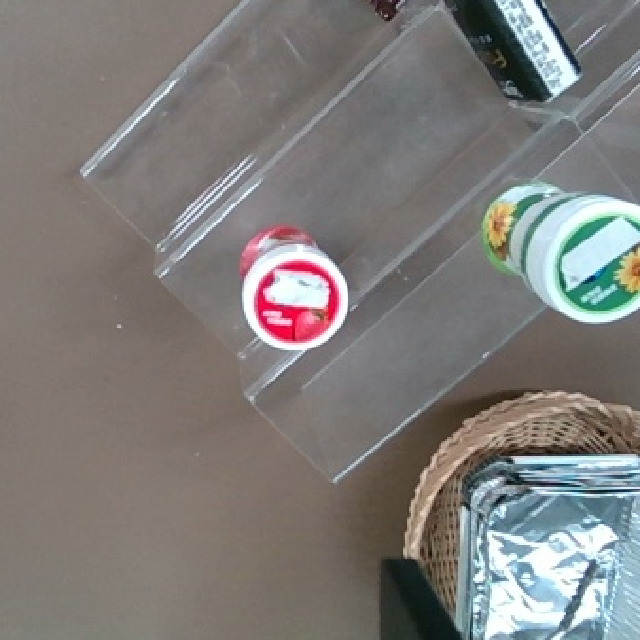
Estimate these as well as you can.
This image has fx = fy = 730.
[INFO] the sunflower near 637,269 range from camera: 315 mm
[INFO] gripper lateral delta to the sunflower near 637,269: Right by 192 mm
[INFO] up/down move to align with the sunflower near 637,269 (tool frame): Up by 51 mm
